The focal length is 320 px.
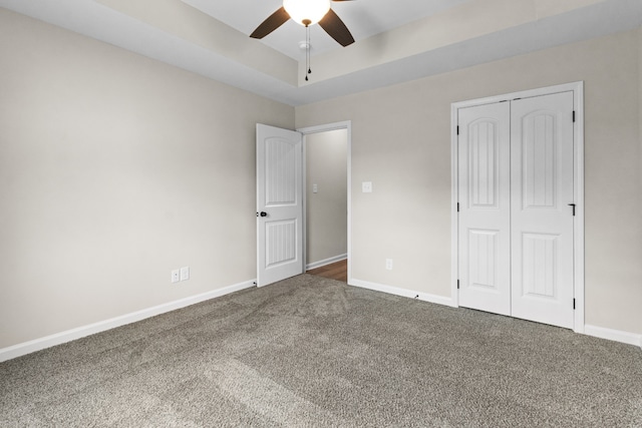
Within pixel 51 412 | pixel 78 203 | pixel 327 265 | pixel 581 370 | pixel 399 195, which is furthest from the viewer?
pixel 327 265

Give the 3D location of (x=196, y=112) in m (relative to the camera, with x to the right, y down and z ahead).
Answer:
(-1.27, -1.03, 3.26)

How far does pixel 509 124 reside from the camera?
9.33 ft

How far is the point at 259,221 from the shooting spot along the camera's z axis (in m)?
3.83

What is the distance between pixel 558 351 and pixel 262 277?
2897 millimetres

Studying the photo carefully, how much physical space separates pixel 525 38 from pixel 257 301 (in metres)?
3.31

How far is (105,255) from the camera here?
2.64 metres

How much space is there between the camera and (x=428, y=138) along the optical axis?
130 inches

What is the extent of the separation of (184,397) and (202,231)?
186 centimetres

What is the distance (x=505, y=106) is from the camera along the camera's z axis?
9.39 feet

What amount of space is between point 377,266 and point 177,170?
2377 millimetres

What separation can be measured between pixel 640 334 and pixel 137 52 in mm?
4579

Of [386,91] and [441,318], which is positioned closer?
[441,318]

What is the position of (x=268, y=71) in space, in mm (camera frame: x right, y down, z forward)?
(-533, -1443, 3250)

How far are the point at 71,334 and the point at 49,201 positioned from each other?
1.02 metres

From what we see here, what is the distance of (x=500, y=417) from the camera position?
159 centimetres

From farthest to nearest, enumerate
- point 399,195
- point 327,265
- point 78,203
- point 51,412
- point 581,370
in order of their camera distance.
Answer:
1. point 327,265
2. point 399,195
3. point 78,203
4. point 581,370
5. point 51,412

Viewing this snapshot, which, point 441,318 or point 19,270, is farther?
point 441,318

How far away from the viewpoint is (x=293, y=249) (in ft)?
14.3

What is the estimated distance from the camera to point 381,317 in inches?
115

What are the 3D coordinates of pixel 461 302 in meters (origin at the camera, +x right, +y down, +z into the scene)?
(1.39, 0.87, 3.16)

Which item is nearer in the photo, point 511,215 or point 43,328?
point 43,328

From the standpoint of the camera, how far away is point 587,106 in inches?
99.0
